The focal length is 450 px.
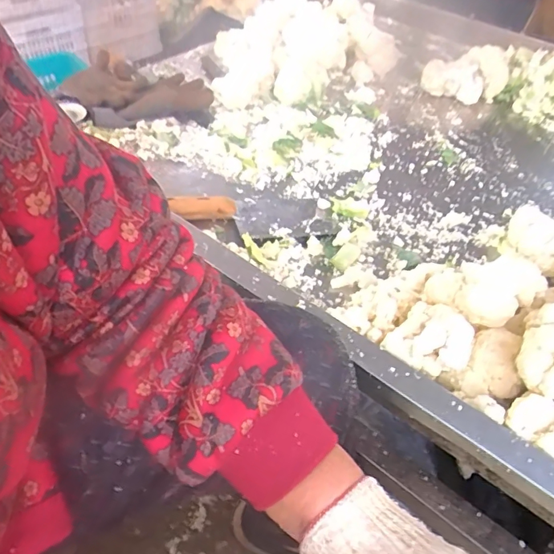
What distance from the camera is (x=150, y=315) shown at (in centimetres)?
29.1

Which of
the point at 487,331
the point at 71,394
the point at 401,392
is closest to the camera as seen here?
the point at 71,394

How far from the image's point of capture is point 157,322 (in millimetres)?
290

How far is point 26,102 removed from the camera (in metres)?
0.19

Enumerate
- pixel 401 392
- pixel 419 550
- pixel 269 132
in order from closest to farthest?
pixel 419 550 → pixel 401 392 → pixel 269 132

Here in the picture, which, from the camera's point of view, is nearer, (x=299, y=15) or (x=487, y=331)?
(x=487, y=331)

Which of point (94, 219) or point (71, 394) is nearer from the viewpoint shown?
point (94, 219)

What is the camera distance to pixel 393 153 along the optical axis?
804mm

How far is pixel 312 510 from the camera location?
0.847ft

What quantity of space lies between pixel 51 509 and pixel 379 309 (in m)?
0.36

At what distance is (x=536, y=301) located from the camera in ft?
1.65

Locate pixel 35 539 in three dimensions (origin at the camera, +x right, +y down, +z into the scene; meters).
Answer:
(-0.158, 0.172, 0.297)

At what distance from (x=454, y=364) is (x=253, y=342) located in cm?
22.3

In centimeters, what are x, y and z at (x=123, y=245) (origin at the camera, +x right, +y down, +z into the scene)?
(-9.1, -1.8, 27.0)

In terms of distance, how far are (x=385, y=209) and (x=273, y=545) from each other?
52.4cm

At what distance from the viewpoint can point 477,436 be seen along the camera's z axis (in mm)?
380

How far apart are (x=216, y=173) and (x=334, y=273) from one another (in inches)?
10.42

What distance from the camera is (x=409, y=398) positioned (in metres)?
0.41

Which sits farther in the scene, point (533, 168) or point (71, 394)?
point (533, 168)

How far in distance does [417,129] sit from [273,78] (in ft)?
0.98

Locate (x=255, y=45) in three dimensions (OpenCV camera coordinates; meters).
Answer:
(-0.044, -0.480, 0.944)

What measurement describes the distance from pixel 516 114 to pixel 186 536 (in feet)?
3.47

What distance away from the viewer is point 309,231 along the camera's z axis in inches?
24.61
